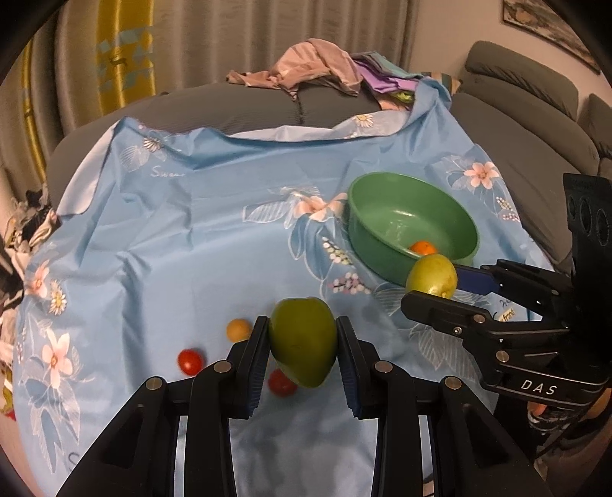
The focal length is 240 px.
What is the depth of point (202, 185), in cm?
44.6
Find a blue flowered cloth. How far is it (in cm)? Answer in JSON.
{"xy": [181, 235], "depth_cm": 30.7}
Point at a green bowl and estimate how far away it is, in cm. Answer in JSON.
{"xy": [394, 211], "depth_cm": 39.4}
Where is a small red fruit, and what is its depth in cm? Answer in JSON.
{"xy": [279, 384], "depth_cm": 19.3}
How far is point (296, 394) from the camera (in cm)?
20.1
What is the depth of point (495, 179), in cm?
47.6
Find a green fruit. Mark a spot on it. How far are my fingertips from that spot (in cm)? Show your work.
Where the fingertips would meet: pixel (304, 323), depth: about 13.1 cm
Green fruit: pixel (302, 335), depth: about 9.6 cm
Forward = object depth - fingertip depth = 9.6 - 13.1 = -3.5 cm
Right of the fingertips: about -0.1 cm
Down from the fingertips: about -0.4 cm
Straight-line distance = sqrt(forward^2 + right^2 + down^2) = sqrt((-3.5)^2 + (-0.1)^2 + (-0.4)^2) = 3.5 cm
